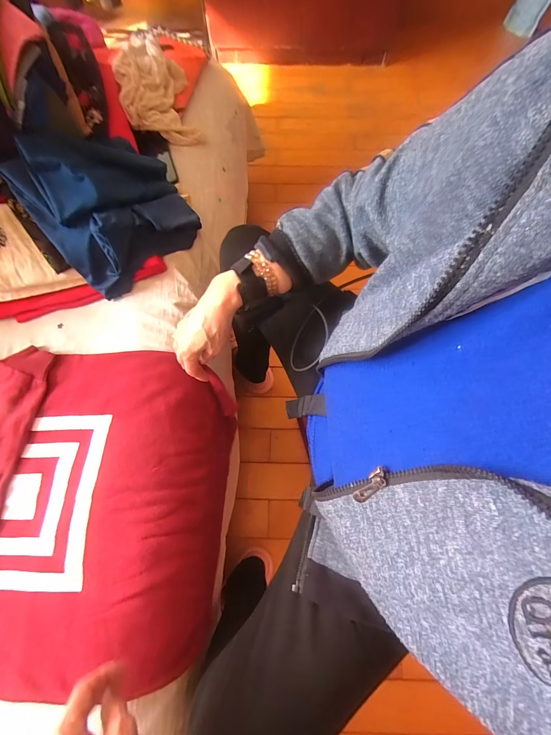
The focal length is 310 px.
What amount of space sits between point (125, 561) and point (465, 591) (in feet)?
1.319

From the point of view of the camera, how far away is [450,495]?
0.575 ft

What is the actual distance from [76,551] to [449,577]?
0.446 metres

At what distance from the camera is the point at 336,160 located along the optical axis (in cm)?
121.2

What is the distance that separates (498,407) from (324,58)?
2196 mm

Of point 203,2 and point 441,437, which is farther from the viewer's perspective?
point 203,2

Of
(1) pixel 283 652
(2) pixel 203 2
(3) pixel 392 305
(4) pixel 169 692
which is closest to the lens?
(3) pixel 392 305

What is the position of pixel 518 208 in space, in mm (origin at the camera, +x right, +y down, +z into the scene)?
(107, -70, 136)

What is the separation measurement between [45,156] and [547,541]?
2.288ft

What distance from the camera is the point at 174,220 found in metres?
0.562

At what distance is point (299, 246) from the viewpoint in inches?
14.69

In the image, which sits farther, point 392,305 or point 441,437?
point 392,305

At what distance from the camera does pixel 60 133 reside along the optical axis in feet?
1.603

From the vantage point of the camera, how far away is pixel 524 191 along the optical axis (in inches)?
5.37

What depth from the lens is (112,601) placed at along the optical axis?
0.387 m

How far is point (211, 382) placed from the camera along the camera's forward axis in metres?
0.523

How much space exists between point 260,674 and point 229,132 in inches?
40.71

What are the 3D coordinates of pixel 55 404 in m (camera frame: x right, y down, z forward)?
(-0.339, 0.057, 0.475)

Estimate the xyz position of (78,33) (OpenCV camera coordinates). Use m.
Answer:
(-0.363, -0.617, 0.568)

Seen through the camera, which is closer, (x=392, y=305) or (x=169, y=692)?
(x=392, y=305)

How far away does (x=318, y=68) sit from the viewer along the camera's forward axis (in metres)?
1.462

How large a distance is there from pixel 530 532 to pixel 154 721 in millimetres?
493

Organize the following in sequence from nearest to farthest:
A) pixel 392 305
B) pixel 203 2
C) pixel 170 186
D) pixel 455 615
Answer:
pixel 455 615 < pixel 392 305 < pixel 170 186 < pixel 203 2
